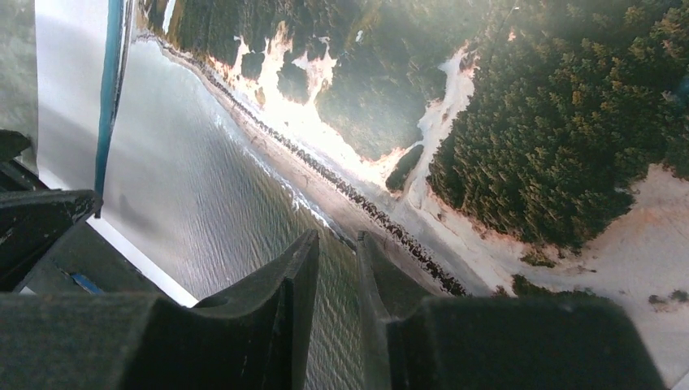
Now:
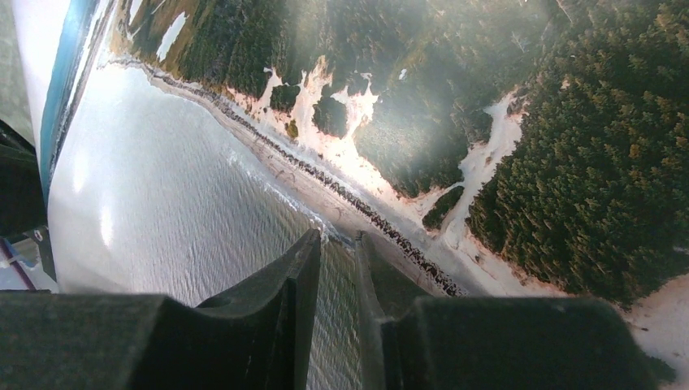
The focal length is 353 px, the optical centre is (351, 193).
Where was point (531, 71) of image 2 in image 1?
[480, 26]
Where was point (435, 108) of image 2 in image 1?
[391, 68]
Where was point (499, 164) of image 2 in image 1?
[455, 120]
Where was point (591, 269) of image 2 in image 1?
[543, 217]
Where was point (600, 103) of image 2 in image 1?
[544, 53]
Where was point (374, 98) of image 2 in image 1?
[333, 62]
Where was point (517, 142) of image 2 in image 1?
[470, 97]
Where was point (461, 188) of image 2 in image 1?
[420, 147]
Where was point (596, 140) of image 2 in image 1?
[542, 90]
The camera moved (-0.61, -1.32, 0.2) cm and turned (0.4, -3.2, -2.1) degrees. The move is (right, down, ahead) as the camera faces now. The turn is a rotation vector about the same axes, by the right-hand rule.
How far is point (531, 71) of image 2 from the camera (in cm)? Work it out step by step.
Match in image 1: (480, 26)
Lens distortion: small
With the camera's turn undone = (480, 26) rotated by (-0.4, 3.2, 2.1) degrees = (509, 31)
Disparity in y = 31 - 71 = -40 px
Pixels from centre = 31 - 193 = -162 px
Depth = (focal length * move down - pixels from centre * move ahead) / disparity = (353 * (-1.32) - (-162) * 0.2) / (-40) = (-465.96 - (-32.4)) / (-40) = -433.56 / (-40) = 10.8 cm
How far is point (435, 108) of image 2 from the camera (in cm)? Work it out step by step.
Match in image 1: (391, 68)
Lens distortion: small
With the camera's turn undone = (391, 68) rotated by (-0.4, 3.2, 2.1) degrees = (416, 72)
Disparity in y = 72 - 108 = -36 px
Pixels from centre = 72 - 193 = -121 px
Depth = (focal length * move down - pixels from centre * move ahead) / disparity = (353 * (-1.32) - (-121) * 0.2) / (-36) = (-465.96 - (-24.2)) / (-36) = -441.76 / (-36) = 12.3 cm
